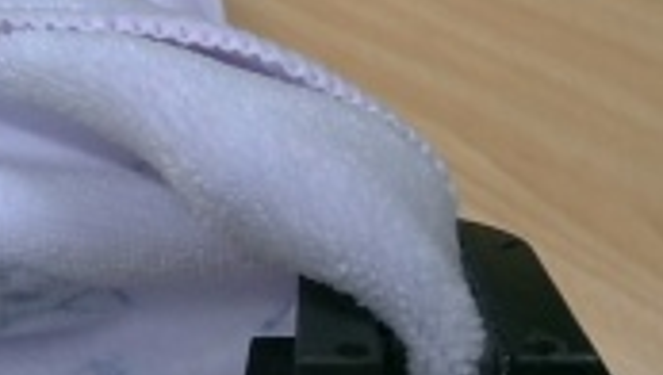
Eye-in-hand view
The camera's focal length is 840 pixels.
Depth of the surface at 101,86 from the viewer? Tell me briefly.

Estimated at 0.095 meters.

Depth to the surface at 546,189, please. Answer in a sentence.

The surface at 546,189 sits about 0.246 meters away.

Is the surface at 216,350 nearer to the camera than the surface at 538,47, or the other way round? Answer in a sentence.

I'd say the surface at 216,350.

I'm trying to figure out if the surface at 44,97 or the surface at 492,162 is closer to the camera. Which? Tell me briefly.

The surface at 44,97.

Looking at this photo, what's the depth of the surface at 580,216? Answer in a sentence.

I'd estimate 0.241 meters.

